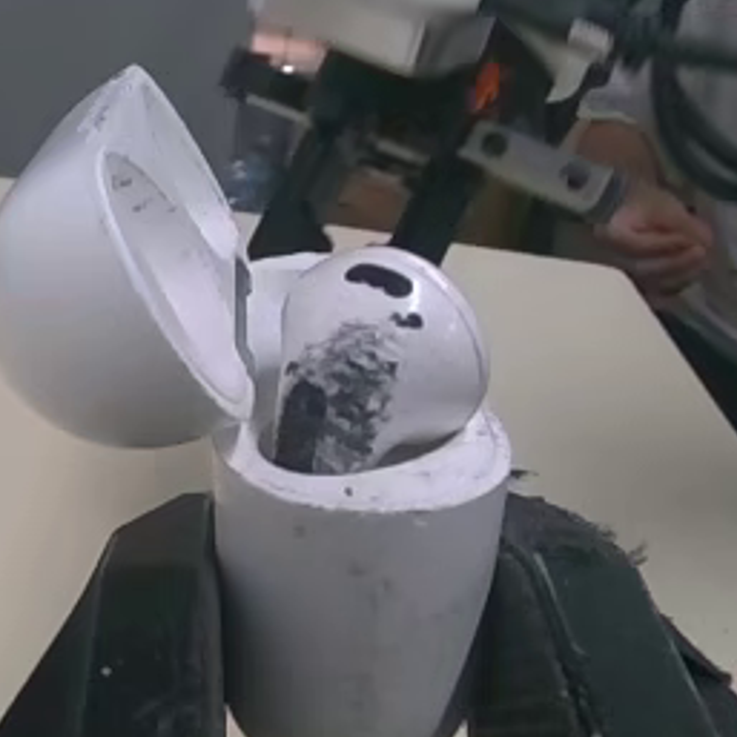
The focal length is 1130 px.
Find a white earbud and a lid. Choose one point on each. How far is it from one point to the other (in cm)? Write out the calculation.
White earbud: pixel (382, 379), depth ≈ 7.3 cm
Lid: pixel (116, 279), depth ≈ 7.4 cm
Offset in the image plane ≈ 1.9 cm
Depth offset = 7.4 - 7.3 = 0.1 cm
Total distance = sqrt(offset in the image plane^2 + depth offset^2) = sqrt(1.9^2 + 0.1^2) = 1.9 cm
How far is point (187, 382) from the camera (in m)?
0.07
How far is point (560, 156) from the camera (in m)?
0.26
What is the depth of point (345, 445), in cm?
7.3
